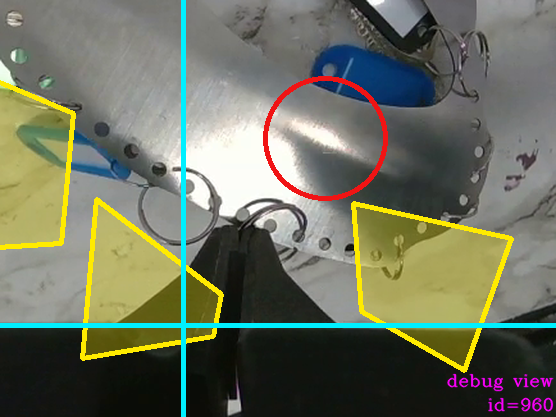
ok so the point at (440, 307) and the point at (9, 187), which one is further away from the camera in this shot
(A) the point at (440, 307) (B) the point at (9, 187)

A

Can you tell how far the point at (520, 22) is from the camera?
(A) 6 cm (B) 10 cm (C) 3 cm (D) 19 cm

D

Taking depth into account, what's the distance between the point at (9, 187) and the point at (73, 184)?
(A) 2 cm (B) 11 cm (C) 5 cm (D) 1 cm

A

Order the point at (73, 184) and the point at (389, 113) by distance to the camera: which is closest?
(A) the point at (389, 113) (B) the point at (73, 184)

A

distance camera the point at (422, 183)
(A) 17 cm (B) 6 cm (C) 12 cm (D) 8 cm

A

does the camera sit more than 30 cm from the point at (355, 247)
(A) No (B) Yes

A

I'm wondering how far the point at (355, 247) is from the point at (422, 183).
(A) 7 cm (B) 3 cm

B

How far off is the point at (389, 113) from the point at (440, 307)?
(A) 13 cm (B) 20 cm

A

